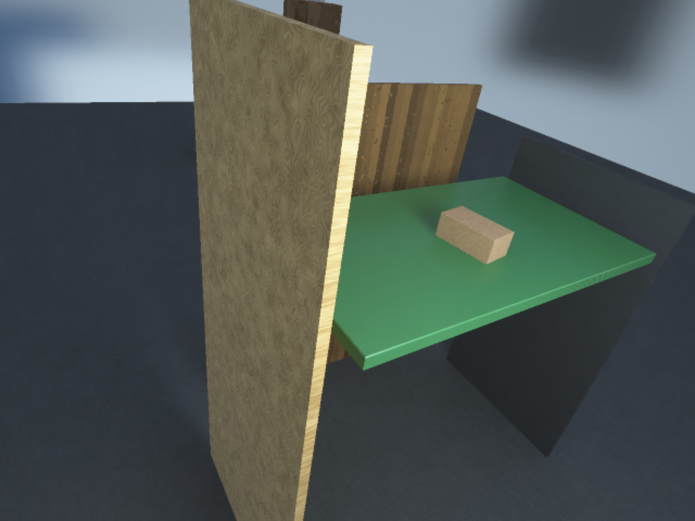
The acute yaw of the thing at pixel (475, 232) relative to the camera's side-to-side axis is 49 degrees.
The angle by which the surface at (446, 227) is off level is 90 degrees.
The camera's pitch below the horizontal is 32 degrees.
